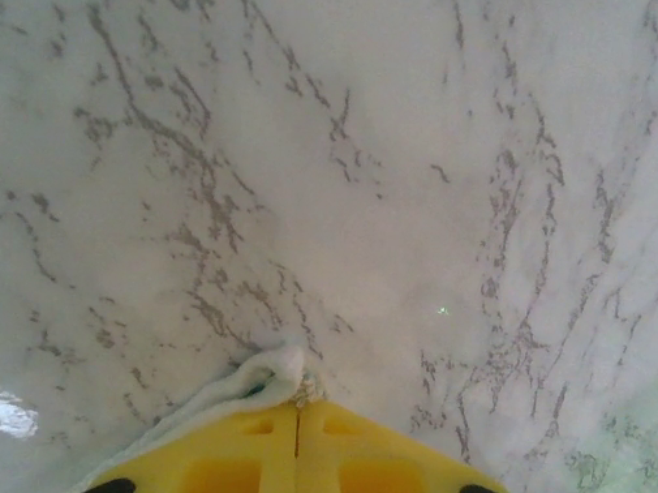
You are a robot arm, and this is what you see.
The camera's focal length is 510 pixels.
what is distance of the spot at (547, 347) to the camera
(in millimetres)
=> 117 millimetres.
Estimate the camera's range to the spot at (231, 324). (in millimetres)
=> It's about 77 millimetres away.
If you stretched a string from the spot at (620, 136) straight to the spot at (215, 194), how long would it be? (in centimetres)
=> I'd say 7.2 centimetres.
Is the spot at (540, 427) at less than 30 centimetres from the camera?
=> Yes.
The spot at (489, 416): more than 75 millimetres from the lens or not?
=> Yes.
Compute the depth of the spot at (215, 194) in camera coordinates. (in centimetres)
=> The depth is 6.6 centimetres.
